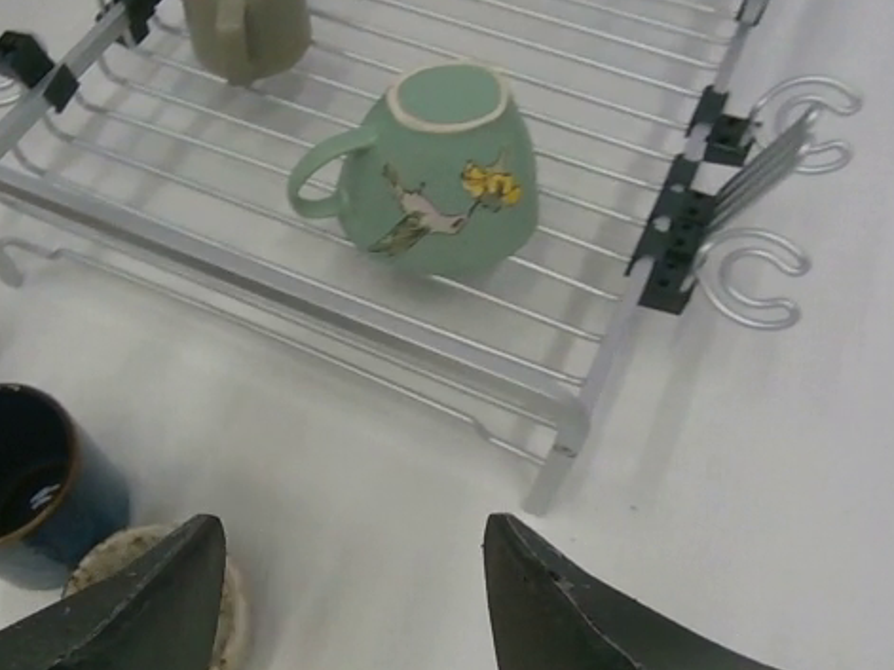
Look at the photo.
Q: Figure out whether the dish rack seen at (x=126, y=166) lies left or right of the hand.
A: left
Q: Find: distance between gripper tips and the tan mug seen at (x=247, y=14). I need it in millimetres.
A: 311
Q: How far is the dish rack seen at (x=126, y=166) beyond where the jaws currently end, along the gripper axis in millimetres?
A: 311
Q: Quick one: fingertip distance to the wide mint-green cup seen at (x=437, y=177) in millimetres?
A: 194
